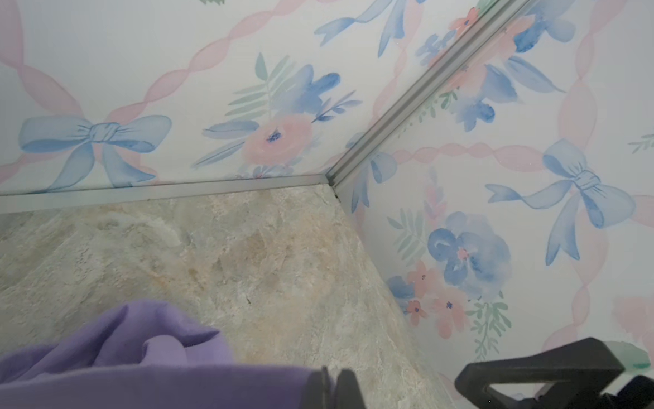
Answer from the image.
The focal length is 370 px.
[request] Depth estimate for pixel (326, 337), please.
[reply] 0.56m.
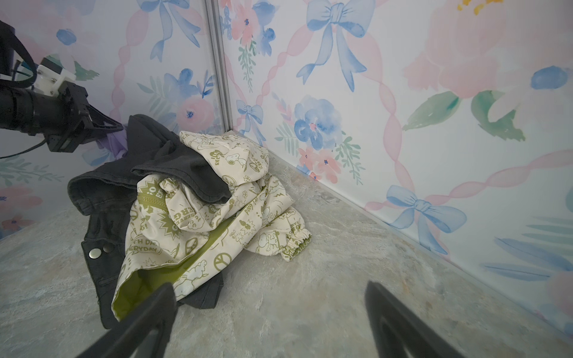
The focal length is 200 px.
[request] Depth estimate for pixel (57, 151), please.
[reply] 0.34m.
